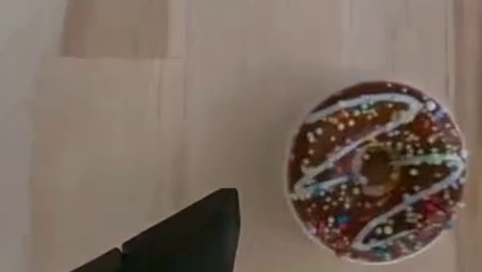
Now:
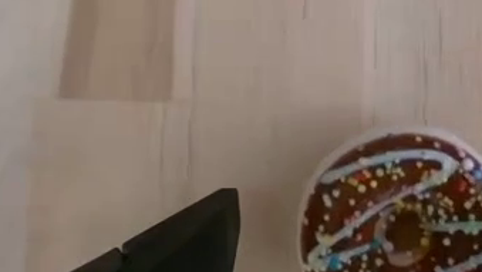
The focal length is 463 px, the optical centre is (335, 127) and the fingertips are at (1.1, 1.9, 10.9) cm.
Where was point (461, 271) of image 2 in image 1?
[425, 195]
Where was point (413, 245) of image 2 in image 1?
[384, 180]
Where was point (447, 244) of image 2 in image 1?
[414, 174]
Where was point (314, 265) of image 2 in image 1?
[300, 193]
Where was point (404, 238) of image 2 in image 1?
[376, 174]
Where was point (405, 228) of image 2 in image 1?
[377, 166]
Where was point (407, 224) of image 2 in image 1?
[378, 163]
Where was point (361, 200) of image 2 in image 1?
[341, 136]
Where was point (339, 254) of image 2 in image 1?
[321, 183]
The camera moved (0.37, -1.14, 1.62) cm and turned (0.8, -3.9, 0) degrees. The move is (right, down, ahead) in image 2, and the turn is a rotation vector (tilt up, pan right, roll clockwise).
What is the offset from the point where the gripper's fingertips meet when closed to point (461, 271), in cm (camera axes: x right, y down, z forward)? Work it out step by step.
Match in image 1: (425, 195)
Lens distortion: small
With the camera's turn undone = (425, 195) rotated by (-0.8, 3.9, 0) degrees = (458, 203)
Disparity in y = 203 - 271 = -68 px
Pixels from centre = 203 - 127 = 76 px
Depth = (focal length * move down - pixels from centre * move ahead) / disparity = (463 * (-1.14) - 76 * 1.62) / (-68) = (-527.82 - 123.12) / (-68) = -650.94 / (-68) = 9.6 cm
Right of the camera = (x - centre x) * depth / focal length = (461 - 335) * 9.6 / 463 = 2.6 cm
Down from the camera = (y - centre y) * depth / focal length = (271 - 127) * 9.6 / 463 = 3.0 cm
From the fingertips = (right, down, depth) - fingertips = (2.6, 3.0, 9.6) - (1.1, 1.9, 10.9) = (1.5, 1.1, -1.3) cm
Between the fingers? yes
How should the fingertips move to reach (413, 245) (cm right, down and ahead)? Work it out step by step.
Match in image 1: (384, 180)
Lens distortion: small
With the camera's turn undone = (384, 180) rotated by (-0.8, 3.9, 0) degrees = (416, 187)
Disparity in y = 187 - 245 = -58 px
Pixels from centre = 187 - 127 = 60 px
Depth = (focal length * move down - pixels from centre * move ahead) / disparity = (463 * (-1.14) - 60 * 1.62) / (-58) = (-527.82 - 97.2) / (-58) = -625.02 / (-58) = 10.8 cm
Right of the camera = (x - centre x) * depth / focal length = (413 - 335) * 10.8 / 463 = 1.8 cm
Down from the camera = (y - centre y) * depth / focal length = (245 - 127) * 10.8 / 463 = 2.8 cm
From the fingertips = (right, down, depth) - fingertips = (1.8, 2.8, 10.8) - (1.1, 1.9, 10.9) = (0.7, 0.9, -0.1) cm
Between the fingers? yes
